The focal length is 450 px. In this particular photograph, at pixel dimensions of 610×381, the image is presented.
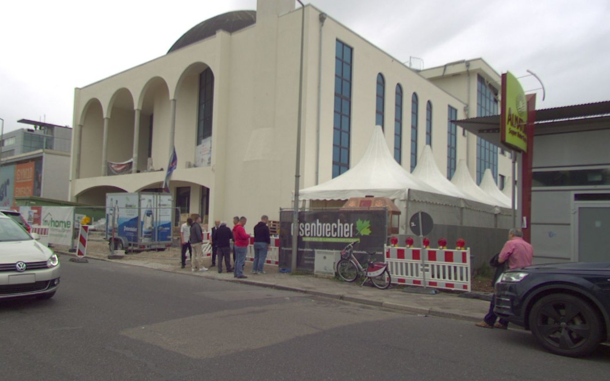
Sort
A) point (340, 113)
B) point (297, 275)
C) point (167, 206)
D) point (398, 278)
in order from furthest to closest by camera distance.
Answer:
point (340, 113) > point (167, 206) > point (297, 275) > point (398, 278)

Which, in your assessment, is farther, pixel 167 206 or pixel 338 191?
pixel 167 206

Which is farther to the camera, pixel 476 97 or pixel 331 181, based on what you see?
pixel 476 97

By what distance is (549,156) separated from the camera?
1479cm

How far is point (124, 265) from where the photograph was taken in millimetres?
15291

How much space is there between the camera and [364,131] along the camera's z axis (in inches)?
1015

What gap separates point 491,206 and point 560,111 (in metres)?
9.97

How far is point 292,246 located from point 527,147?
8091mm

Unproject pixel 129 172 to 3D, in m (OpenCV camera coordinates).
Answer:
(-12.25, -1.25, 30.32)

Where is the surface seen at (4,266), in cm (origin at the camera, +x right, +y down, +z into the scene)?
(-456, 112, 638)

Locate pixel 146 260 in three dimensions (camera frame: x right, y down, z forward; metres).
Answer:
(-6.22, 2.66, 17.08)

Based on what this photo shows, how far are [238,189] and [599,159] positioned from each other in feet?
50.7

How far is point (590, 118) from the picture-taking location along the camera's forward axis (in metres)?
14.0

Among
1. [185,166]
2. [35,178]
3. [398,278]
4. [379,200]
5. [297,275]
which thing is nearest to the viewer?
[398,278]

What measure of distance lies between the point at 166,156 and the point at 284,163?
1167 cm

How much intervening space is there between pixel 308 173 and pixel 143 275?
11.1 metres

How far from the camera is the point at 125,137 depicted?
38.3 meters

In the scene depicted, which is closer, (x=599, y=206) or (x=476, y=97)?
(x=599, y=206)

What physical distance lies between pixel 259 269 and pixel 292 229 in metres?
1.55

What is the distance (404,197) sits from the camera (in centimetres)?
1576

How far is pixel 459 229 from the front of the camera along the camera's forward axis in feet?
61.0

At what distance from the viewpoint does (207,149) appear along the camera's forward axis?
27015mm

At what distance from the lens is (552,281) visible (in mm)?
6089
